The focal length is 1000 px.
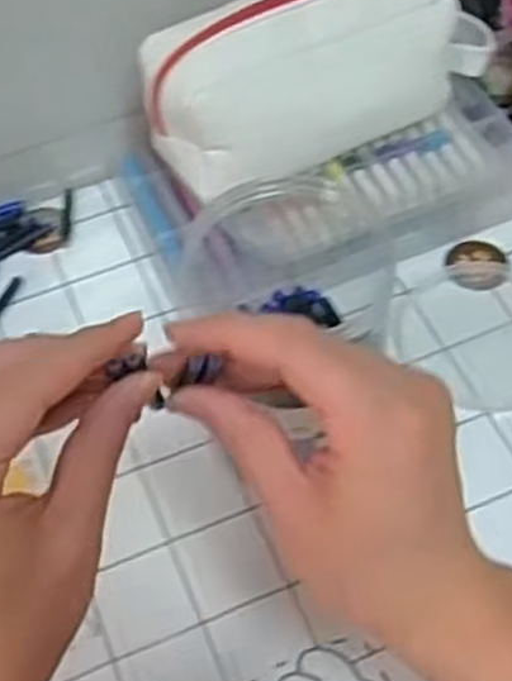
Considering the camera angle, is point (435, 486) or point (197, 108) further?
point (197, 108)

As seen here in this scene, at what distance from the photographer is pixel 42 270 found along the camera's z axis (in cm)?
65.6

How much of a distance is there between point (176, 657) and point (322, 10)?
361 millimetres

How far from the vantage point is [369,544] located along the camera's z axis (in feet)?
1.168

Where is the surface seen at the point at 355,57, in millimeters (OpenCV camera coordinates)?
(58, -166, 585)

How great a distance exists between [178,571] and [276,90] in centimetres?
27.5

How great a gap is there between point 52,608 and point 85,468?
47 millimetres

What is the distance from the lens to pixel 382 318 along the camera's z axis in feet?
2.018

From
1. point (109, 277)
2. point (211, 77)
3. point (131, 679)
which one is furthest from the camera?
point (109, 277)

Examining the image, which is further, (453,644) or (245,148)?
(245,148)

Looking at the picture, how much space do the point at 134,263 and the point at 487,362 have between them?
0.234 metres

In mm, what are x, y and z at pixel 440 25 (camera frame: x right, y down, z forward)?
(112, -191, 606)

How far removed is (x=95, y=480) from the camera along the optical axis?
34.4 centimetres

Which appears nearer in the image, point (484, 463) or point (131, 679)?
point (131, 679)

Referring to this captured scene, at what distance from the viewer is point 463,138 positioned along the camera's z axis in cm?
64.3

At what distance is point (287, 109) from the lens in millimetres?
579

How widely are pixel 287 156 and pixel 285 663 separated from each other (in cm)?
28.3

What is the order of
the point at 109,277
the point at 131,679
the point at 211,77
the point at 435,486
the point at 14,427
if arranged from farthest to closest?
the point at 109,277 → the point at 211,77 → the point at 131,679 → the point at 435,486 → the point at 14,427

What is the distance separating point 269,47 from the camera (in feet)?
1.857

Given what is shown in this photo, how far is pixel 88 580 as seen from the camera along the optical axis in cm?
34.0

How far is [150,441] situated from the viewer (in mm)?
570

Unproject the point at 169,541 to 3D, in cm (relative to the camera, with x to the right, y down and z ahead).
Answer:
(-4.7, 10.9, 54.4)

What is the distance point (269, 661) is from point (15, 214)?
35.0cm
